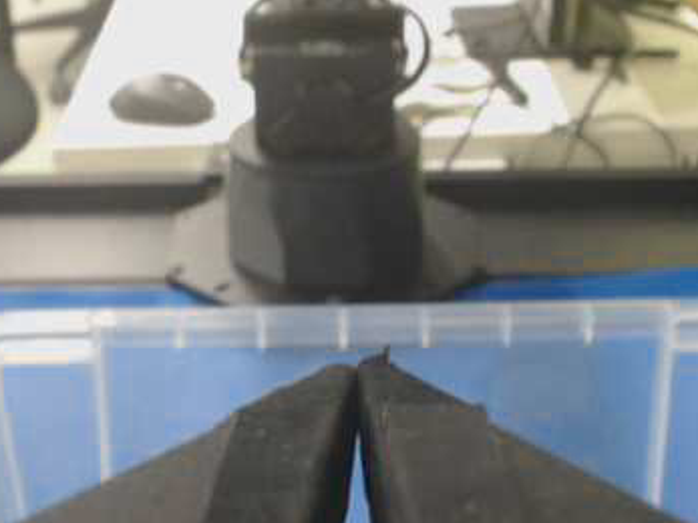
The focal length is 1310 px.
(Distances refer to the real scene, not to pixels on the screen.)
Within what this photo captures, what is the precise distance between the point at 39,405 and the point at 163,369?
0.161 feet

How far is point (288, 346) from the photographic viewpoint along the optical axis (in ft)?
1.588

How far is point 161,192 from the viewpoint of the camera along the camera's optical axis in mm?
882

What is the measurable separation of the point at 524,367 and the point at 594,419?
3.7 centimetres

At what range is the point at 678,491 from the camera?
51.3cm

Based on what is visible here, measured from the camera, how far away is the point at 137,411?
493mm

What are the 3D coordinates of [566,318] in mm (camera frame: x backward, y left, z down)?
(-477, -79, 21)

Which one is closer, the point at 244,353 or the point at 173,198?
the point at 244,353

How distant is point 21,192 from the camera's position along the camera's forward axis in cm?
88.2

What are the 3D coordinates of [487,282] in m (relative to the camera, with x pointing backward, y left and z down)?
(-0.762, -0.080, 0.012)

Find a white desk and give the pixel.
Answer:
[188, 47]

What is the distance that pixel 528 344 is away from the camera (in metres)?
0.483

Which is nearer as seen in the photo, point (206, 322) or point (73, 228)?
point (206, 322)

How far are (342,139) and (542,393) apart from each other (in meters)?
0.222

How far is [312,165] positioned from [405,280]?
0.089 metres

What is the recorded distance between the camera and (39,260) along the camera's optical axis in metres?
0.815

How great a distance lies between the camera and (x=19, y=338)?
0.473m
